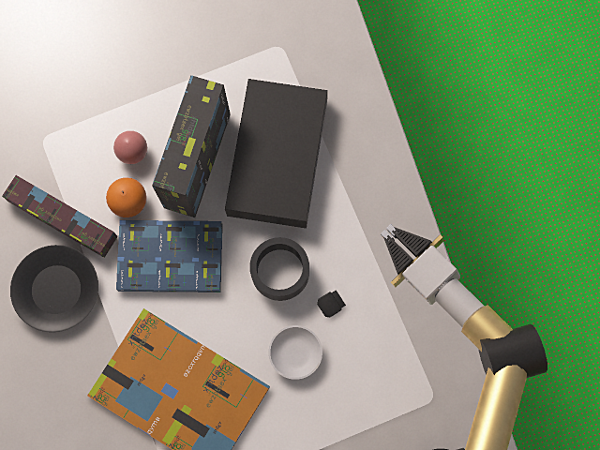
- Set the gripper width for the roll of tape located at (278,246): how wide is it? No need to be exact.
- 0.1m
